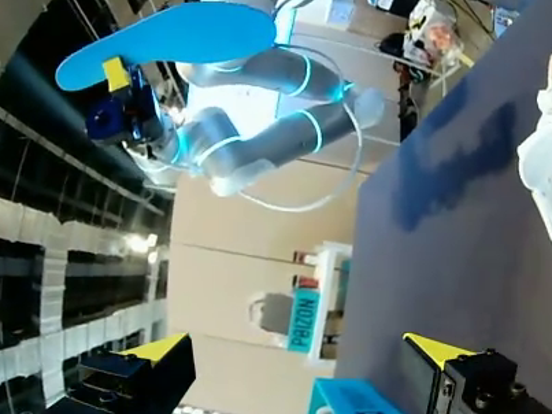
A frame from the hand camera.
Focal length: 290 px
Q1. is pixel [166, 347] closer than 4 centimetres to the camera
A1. no

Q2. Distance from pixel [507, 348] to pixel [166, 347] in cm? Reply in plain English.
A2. Around 36.8 centimetres.

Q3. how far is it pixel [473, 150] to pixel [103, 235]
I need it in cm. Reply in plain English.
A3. Estimated: 637.8 centimetres.

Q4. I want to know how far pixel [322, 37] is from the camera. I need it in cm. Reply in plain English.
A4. 255.5 centimetres.

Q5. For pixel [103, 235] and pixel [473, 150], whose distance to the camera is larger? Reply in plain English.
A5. Pixel [103, 235] sits farther back.

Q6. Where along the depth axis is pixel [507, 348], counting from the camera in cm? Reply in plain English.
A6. 23.3 centimetres, roughly.

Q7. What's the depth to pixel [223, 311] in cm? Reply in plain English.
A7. Roughly 226.3 centimetres.

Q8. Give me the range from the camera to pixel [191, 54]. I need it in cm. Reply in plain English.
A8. 28.5 centimetres or so.

